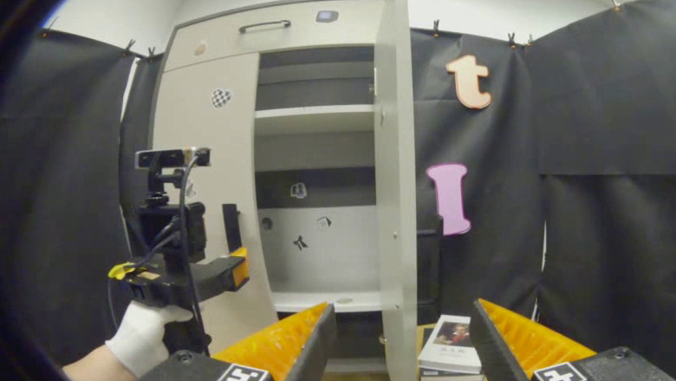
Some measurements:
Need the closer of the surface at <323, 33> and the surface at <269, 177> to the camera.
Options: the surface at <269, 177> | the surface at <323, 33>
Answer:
the surface at <323, 33>
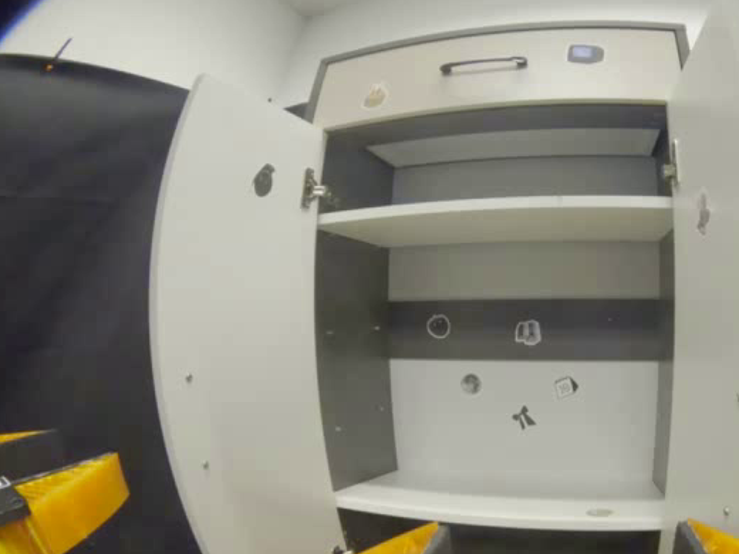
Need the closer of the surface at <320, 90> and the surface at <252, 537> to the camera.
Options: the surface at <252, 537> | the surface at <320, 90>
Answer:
the surface at <252, 537>
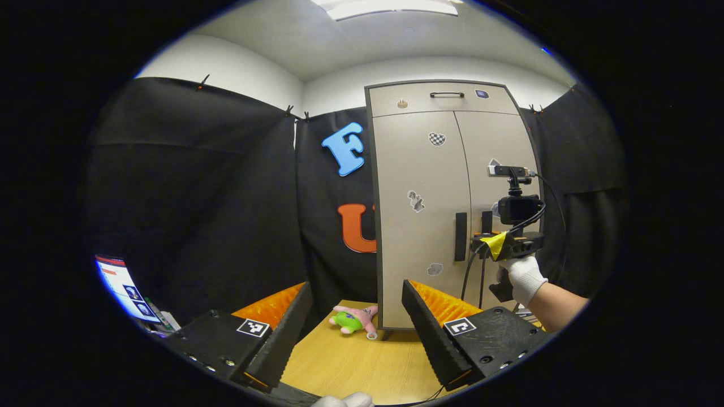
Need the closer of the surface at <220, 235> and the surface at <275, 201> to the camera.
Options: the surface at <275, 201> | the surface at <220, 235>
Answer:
the surface at <220, 235>
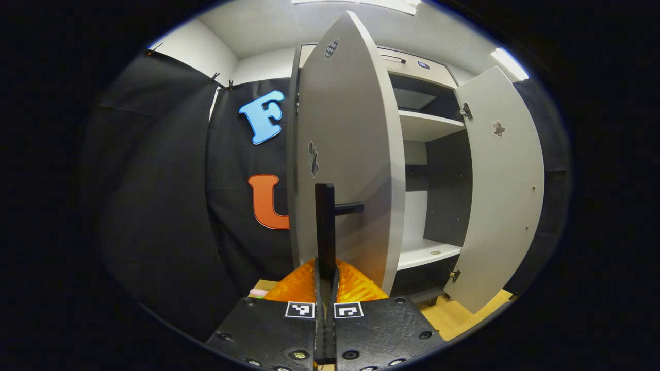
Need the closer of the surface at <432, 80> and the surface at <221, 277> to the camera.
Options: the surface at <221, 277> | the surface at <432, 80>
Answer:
the surface at <432, 80>
